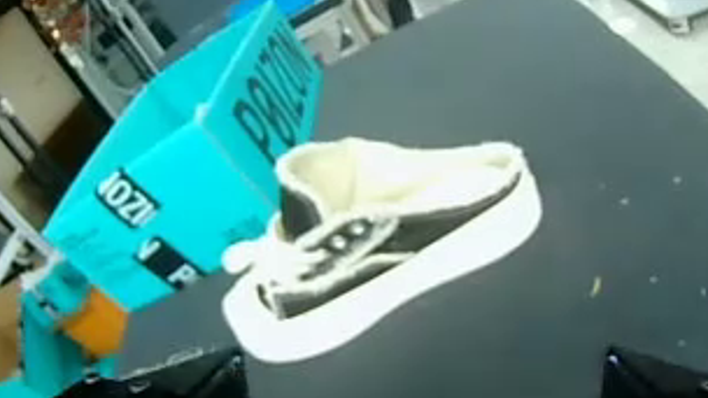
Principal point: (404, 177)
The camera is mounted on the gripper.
### camera frame is x right, y up, z backward. where is the shoebox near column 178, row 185, in mm?
(-240, 3, -440)

### What is the position of the shoe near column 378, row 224 in mm, measured from the camera along the axes x right, y up, z backward?
(-28, -23, -307)

